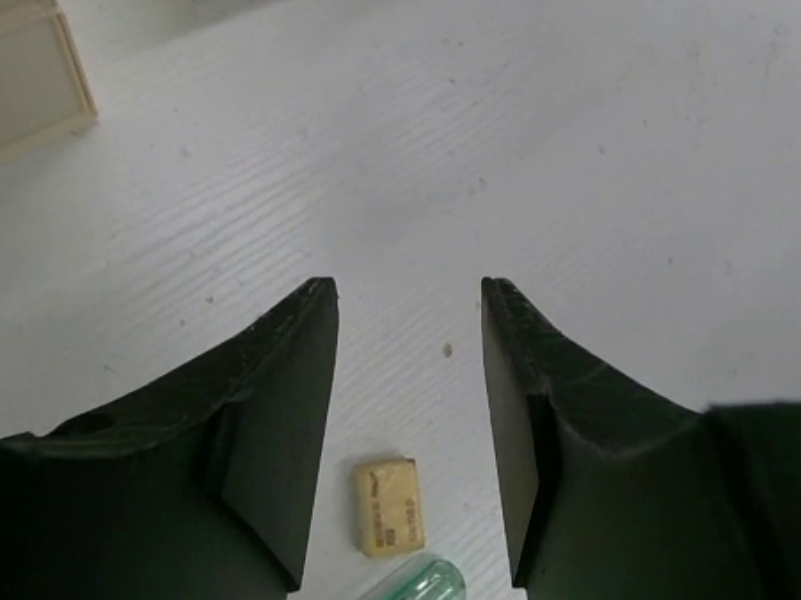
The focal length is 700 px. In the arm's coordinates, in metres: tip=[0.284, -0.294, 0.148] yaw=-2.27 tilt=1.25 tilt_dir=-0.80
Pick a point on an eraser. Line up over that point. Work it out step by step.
Eraser: pixel (384, 485)
Going straight down, the gripper lands at: (317, 370)
Error right in the picture ≈ 0.026 m
Error up in the picture ≈ -0.042 m
Picture right, in the arm's axes = (cos(yaw), sin(yaw)) = (cos(-2.27), sin(-2.27)) = (-0.644, -0.765)
Picture up, in the arm's axes = (-sin(yaw), cos(yaw)) = (0.765, -0.644)
Move = error right · picture right + error up · picture up = 0.026 · (-0.644, -0.765) + (-0.042) · (0.765, -0.644) = (-0.049, 0.007) m
Target = tip + move = (0.284, -0.294) + (-0.049, 0.007) = (0.235, -0.287) m
Distance to move = √((-0.049)² + 0.007²) = 0.049 m
Lined up already (within 0.02 m)? 0.049 ≥ 0.02, so no
